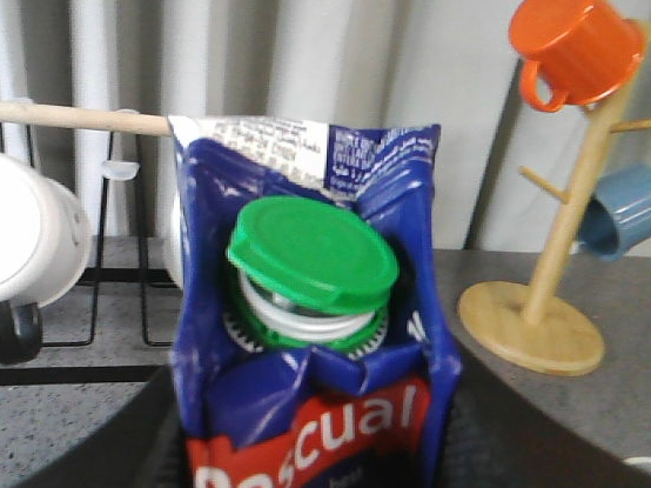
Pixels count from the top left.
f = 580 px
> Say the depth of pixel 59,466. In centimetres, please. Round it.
7 cm
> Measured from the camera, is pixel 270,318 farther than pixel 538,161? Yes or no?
no
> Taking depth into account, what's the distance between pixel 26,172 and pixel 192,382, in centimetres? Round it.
29 cm
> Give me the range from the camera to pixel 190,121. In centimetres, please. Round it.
10 cm
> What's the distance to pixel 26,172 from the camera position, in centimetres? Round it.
32 cm
